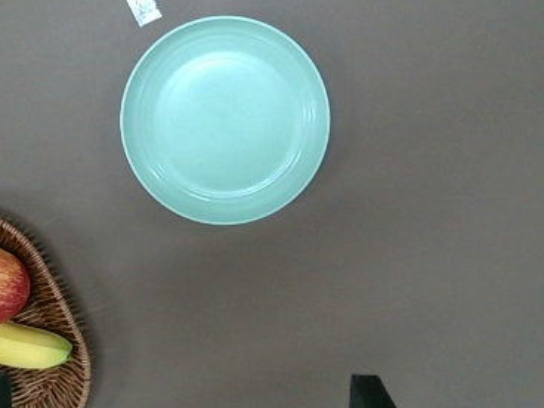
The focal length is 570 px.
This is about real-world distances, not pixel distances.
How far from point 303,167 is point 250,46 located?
0.126 m

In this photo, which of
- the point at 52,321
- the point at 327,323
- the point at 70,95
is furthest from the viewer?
the point at 327,323

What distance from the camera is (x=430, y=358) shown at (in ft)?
2.089

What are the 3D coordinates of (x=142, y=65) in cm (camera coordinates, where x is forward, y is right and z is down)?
(51.6, -12.0, -12.8)

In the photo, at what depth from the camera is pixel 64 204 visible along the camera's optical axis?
0.562 metres

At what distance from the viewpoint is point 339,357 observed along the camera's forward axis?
627mm

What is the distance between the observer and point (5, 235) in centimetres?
53.7

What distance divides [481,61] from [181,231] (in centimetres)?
33.9

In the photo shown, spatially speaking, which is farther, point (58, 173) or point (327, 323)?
point (327, 323)

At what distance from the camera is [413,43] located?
557 mm

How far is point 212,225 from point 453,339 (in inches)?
11.18

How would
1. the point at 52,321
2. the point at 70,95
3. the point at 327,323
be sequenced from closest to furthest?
the point at 70,95
the point at 52,321
the point at 327,323

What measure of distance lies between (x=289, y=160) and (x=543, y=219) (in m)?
0.271

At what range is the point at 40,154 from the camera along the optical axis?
1.796ft

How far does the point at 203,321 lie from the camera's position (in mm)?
604

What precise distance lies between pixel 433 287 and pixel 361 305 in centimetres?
7.7

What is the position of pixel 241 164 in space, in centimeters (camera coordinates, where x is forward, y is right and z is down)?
(56.3, -3.1, -3.9)

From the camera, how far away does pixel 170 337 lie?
60.5 centimetres

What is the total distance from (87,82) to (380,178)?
0.304m

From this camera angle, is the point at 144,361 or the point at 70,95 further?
the point at 144,361

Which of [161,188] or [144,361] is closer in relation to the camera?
[161,188]

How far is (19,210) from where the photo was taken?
0.559 m

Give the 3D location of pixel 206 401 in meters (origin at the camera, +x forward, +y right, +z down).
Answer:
(0.626, -0.072, 0.212)
